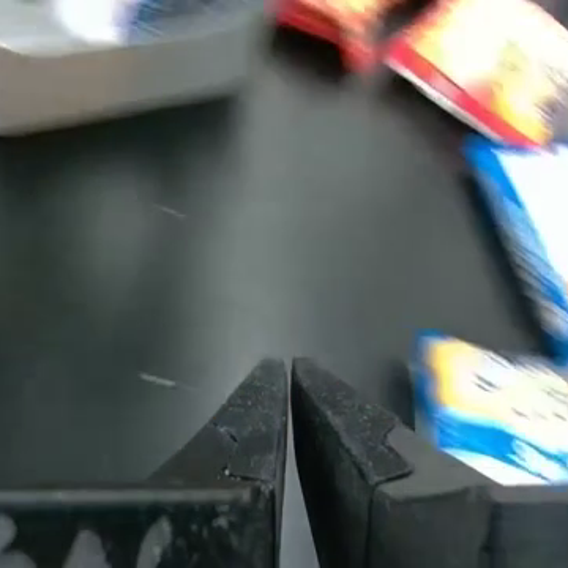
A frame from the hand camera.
1. Say the white bin at (19, 79) is blown rightward. Does it drift toward the edge or the middle of the image?
The middle.
2. Would you agree or disagree that, from the camera's view, the blue-and-yellow packet at (545, 423) is not on the gripper's right?
Disagree.
